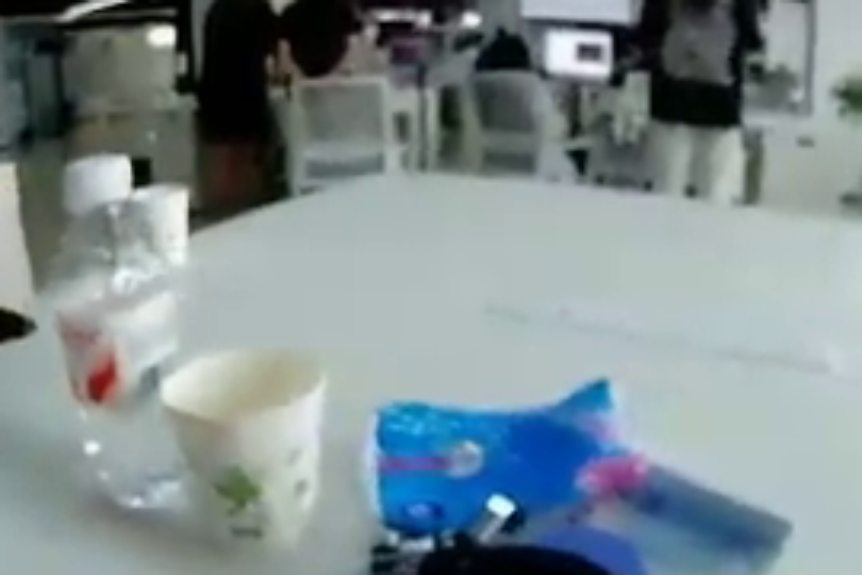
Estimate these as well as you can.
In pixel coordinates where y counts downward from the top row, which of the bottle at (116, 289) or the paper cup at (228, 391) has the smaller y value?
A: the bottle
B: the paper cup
A: the bottle
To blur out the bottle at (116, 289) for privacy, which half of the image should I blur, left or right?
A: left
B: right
A: left
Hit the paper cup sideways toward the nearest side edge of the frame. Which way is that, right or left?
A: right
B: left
B: left
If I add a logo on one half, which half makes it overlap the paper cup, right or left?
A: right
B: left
B: left
